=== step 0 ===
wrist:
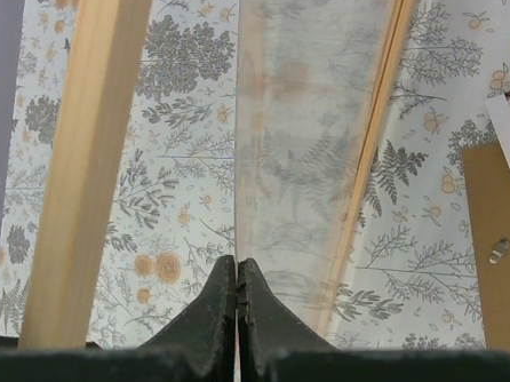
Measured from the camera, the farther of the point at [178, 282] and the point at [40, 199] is the point at [40, 199].
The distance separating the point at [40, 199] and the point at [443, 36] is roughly 57.8 cm.
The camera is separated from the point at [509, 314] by 37.8 cm.
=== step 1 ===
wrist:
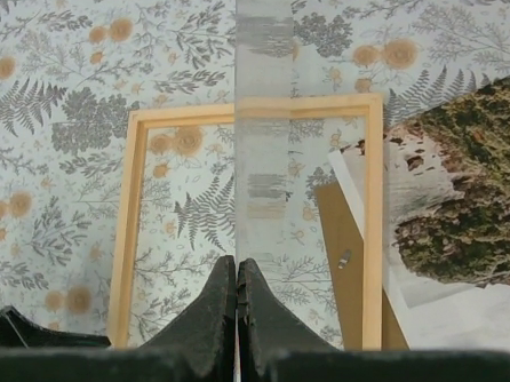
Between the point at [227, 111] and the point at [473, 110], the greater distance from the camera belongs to the point at [227, 111].
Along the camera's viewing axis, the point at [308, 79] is 58.7 cm out.
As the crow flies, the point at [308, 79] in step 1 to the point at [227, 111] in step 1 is 11.2 cm.
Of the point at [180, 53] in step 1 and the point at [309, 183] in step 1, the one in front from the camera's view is the point at [309, 183] in step 1.
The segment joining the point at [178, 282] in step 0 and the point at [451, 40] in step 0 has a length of 38.9 cm.
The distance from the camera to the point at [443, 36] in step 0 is 41.8 cm.
